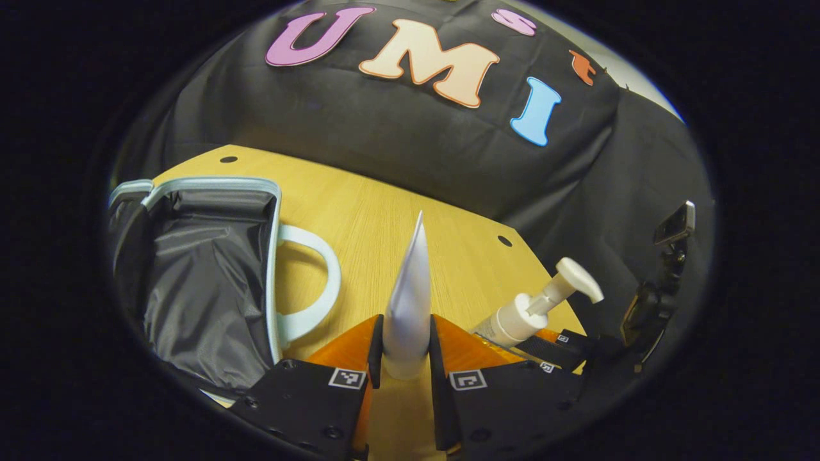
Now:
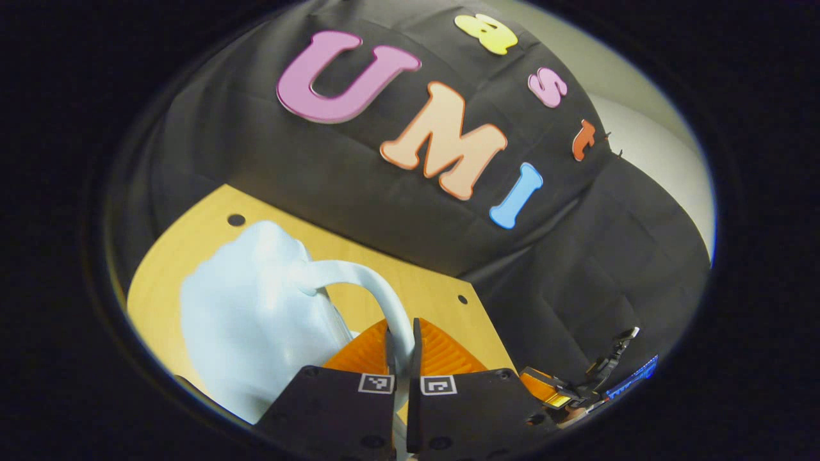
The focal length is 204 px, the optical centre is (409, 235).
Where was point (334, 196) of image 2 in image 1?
[325, 124]
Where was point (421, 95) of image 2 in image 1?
[389, 29]
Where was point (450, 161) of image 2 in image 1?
[440, 69]
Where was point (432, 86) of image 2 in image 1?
[396, 21]
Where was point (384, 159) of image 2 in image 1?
[366, 75]
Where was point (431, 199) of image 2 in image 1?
[432, 108]
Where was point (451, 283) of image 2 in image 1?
[488, 224]
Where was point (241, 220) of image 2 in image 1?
[233, 159]
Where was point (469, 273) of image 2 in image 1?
[511, 215]
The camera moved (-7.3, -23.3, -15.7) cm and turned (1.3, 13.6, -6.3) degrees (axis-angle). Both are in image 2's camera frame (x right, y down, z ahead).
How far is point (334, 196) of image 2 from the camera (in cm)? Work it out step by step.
In image 1: (325, 124)
Lens distortion: too large to triangulate
Estimated depth: about 54.8 cm
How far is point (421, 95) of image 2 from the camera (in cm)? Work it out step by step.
In image 1: (389, 29)
Lens distortion: too large to triangulate
Estimated depth: about 40.2 cm
